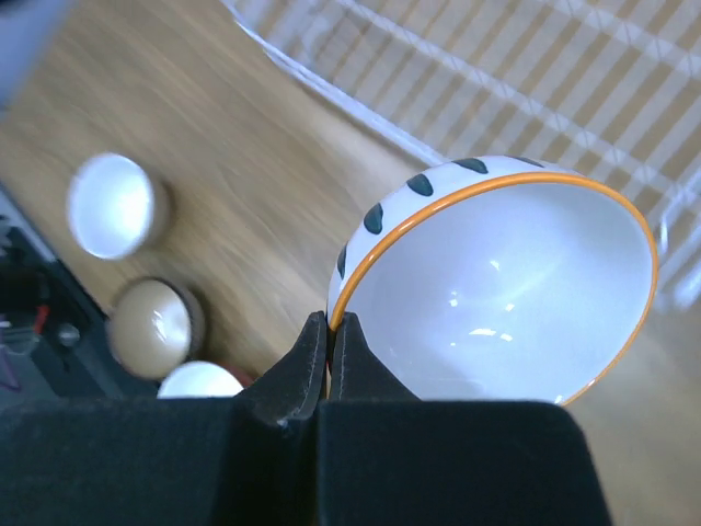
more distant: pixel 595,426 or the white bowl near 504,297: Pixel 595,426.
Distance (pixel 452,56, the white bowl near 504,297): 339 mm.
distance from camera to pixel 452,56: 432 mm.
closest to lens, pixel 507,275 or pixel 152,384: Pixel 507,275.
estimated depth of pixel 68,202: 586 mm.
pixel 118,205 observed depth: 527 mm.
